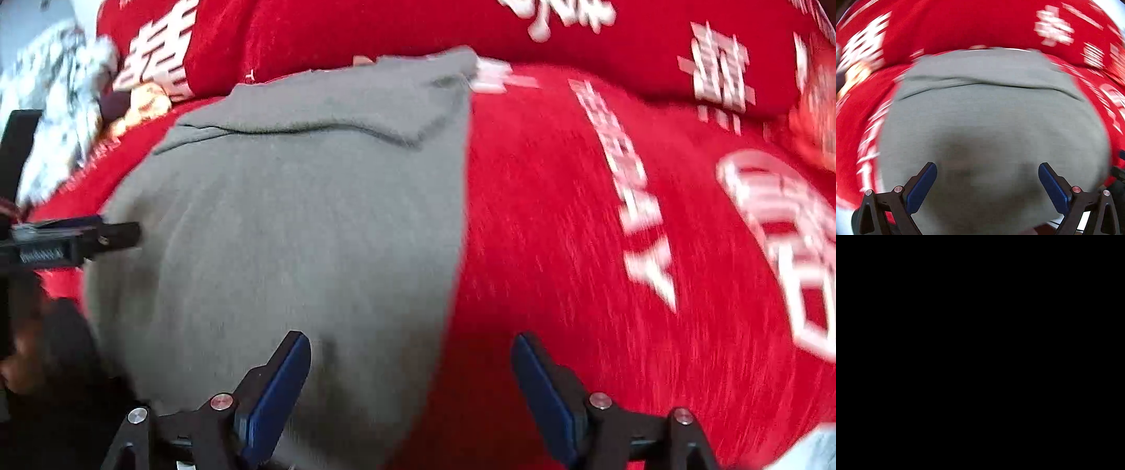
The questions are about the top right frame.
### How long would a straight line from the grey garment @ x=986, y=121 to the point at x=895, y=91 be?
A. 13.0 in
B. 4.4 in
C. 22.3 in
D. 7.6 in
D. 7.6 in

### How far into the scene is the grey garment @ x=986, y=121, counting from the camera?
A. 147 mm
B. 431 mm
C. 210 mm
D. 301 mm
A. 147 mm

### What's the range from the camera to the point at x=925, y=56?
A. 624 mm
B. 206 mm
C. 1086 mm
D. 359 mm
D. 359 mm

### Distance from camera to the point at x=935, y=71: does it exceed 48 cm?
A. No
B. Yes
A. No

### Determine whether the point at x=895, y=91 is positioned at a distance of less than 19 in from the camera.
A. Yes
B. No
A. Yes

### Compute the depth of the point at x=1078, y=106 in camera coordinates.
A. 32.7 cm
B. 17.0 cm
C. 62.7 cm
B. 17.0 cm

